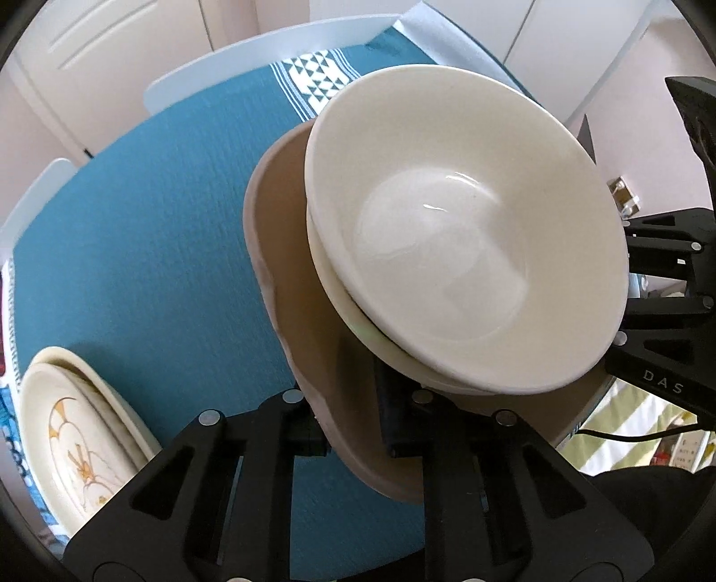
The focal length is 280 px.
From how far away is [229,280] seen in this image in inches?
5.83

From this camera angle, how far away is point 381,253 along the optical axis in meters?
0.105

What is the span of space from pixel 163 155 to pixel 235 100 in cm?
7.7

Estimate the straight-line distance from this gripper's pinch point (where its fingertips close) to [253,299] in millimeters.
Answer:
66

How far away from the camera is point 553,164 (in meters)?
0.085

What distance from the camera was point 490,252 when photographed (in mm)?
108

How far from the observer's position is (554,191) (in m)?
0.090

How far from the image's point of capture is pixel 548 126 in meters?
0.076

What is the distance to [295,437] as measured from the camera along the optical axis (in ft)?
0.220

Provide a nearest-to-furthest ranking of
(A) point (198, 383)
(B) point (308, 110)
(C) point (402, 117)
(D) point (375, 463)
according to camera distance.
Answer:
(D) point (375, 463)
(C) point (402, 117)
(A) point (198, 383)
(B) point (308, 110)

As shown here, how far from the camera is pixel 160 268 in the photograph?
0.472 ft

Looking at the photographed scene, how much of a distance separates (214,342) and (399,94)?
0.498 ft

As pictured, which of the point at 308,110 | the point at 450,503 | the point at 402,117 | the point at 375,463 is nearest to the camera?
the point at 450,503

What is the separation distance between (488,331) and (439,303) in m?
0.023

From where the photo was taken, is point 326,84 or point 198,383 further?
point 326,84

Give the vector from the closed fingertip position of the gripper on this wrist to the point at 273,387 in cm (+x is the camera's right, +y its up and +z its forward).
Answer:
(-4.6, -2.2, 0.4)

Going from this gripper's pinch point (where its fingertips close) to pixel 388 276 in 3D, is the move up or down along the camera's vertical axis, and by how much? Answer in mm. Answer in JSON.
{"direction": "up", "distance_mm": 37}

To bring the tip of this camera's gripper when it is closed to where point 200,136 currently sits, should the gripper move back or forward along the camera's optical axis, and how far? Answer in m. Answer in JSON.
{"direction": "forward", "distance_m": 0.039}

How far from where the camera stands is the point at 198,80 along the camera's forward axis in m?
0.161

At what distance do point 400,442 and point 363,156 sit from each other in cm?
9.5

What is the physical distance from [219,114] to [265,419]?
0.229m

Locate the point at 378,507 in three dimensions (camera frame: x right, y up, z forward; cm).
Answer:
(1.1, -12.6, 11.4)

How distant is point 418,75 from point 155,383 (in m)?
0.203

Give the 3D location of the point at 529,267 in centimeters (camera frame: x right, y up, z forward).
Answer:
(7.5, 0.7, 10.5)

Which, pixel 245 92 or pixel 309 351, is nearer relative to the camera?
pixel 309 351

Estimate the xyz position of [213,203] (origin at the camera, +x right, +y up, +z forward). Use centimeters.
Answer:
(-9.7, 5.2, 15.9)

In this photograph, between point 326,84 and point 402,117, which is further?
point 326,84
